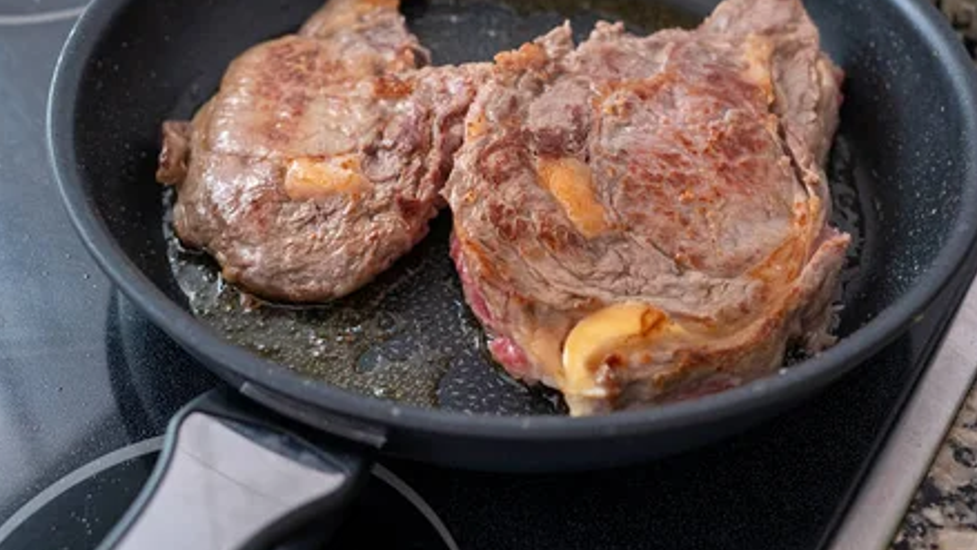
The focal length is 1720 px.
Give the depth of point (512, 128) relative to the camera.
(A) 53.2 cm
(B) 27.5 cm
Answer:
A
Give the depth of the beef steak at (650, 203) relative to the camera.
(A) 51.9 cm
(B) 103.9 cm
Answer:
A
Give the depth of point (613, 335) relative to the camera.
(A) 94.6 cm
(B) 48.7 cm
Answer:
B
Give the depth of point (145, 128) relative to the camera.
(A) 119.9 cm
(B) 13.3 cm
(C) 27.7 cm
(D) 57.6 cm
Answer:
D
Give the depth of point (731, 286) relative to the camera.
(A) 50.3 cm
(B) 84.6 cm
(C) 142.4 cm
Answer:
A
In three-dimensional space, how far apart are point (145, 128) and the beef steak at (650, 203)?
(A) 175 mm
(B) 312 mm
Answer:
A
